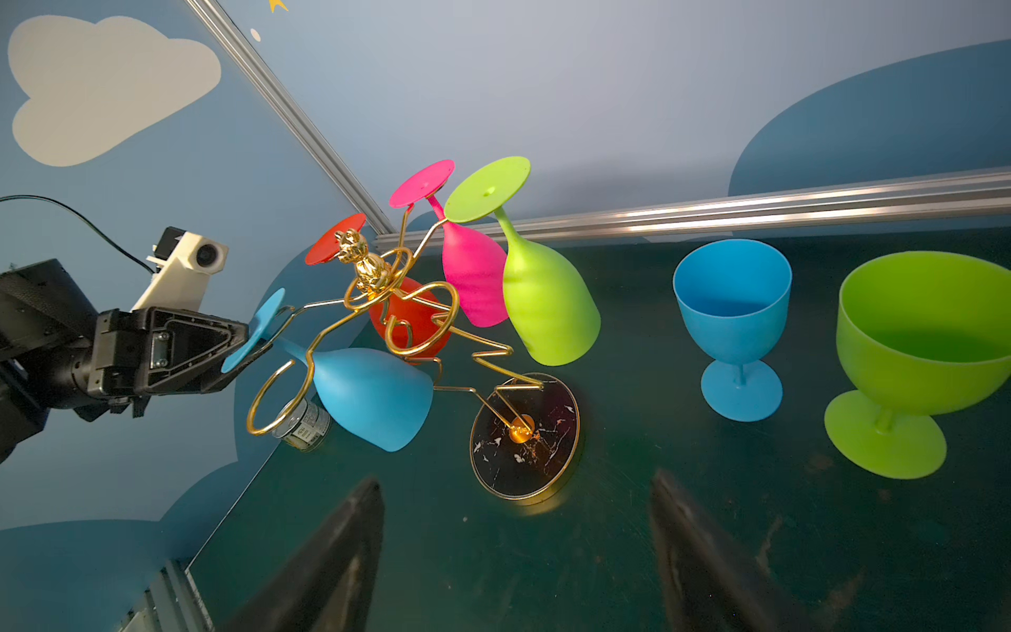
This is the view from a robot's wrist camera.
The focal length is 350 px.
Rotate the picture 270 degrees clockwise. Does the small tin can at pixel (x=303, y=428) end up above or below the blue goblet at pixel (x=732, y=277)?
below

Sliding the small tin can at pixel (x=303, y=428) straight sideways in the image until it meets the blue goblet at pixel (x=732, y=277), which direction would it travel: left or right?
right

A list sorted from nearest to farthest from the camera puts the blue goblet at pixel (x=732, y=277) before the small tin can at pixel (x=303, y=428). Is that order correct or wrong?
correct

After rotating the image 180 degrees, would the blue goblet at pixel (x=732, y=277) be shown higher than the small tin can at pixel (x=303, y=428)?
no

